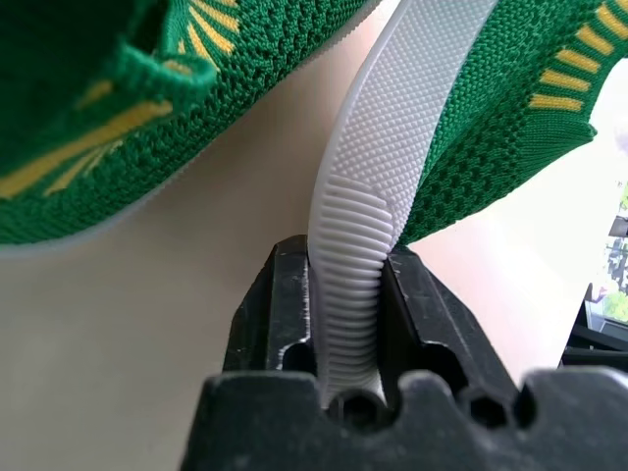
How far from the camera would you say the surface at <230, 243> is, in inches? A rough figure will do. about 4 inches
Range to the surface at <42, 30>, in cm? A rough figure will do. about 7 centimeters
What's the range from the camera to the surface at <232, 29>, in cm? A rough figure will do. about 9 centimeters
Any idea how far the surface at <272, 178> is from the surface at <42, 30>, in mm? about 58 millimeters
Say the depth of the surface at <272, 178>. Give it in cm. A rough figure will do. about 11 centimeters
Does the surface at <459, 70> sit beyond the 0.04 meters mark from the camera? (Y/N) Y
